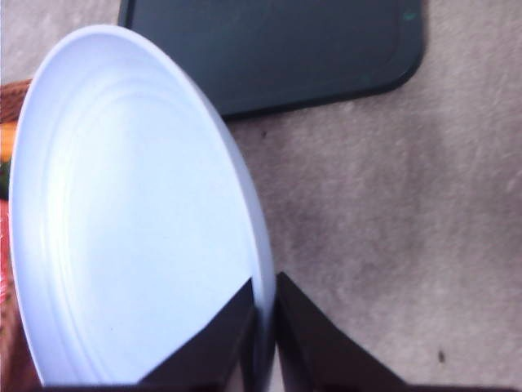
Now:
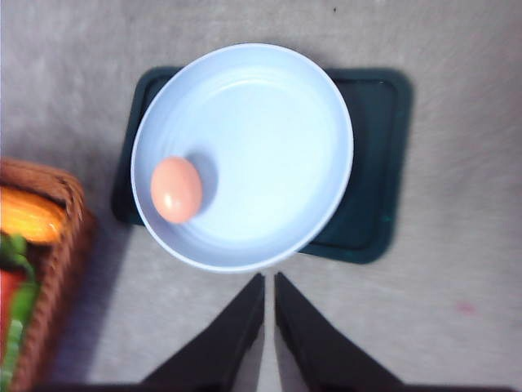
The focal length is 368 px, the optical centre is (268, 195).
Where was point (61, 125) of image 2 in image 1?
hidden
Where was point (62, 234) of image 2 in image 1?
hidden
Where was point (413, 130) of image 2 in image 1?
out of view
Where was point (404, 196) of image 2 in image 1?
out of view
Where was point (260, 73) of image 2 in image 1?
out of view
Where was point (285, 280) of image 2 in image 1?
on the gripper
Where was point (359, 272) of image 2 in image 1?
[387, 101]
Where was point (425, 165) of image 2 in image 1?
out of view
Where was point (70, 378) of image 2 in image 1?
hidden
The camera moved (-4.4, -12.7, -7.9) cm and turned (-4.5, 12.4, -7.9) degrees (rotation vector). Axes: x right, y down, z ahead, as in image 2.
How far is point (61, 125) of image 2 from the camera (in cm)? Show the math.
In image 1: hidden, so can't triangulate
Depth by eye ≈ 41.1 cm
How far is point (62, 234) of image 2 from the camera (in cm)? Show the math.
In image 1: hidden, so can't triangulate
Depth by eye ≈ 30.8 cm
